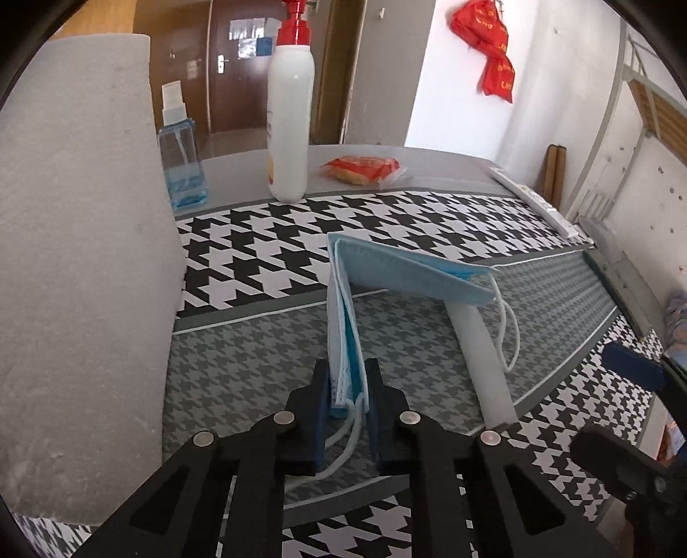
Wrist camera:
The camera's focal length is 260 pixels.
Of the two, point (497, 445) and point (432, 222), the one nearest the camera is point (497, 445).
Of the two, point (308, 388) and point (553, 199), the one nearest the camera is point (308, 388).
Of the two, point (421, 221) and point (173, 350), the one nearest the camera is point (173, 350).
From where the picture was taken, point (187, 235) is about 18.9 cm away.
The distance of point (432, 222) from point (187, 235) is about 22.2 cm.
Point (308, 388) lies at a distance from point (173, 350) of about 8.9 cm.
